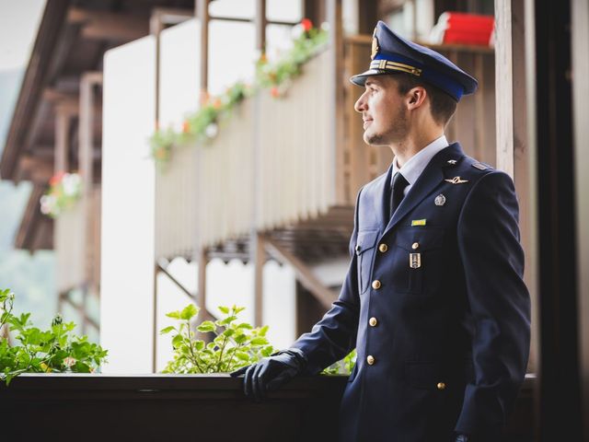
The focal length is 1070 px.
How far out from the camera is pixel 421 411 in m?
2.82

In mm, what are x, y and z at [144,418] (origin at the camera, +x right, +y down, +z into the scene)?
(-427, 560, 3033)

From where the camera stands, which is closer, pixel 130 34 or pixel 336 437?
pixel 336 437

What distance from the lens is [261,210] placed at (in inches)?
389

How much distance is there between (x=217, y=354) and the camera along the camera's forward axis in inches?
135

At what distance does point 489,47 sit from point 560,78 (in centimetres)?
650

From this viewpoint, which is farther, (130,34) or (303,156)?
(130,34)

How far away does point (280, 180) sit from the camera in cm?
927

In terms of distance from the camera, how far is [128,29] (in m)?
14.3

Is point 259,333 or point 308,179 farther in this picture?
point 308,179

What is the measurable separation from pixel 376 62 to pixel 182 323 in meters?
1.06

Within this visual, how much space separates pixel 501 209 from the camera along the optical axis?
2.85 meters

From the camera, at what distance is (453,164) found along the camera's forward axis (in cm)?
304

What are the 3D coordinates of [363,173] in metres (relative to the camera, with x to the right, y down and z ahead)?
(0.51, -0.35, 7.89)

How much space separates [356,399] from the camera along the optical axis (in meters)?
3.00

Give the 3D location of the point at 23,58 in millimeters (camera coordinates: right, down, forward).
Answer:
(-5427, -3253, 21422)

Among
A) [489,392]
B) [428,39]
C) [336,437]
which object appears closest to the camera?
[489,392]

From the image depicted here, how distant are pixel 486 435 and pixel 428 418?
23cm

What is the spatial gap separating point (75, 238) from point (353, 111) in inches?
400

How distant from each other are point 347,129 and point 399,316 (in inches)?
200

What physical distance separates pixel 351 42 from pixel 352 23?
3.99m

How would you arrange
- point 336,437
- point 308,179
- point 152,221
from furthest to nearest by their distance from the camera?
point 152,221 → point 308,179 → point 336,437

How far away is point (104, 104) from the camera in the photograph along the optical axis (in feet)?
48.2
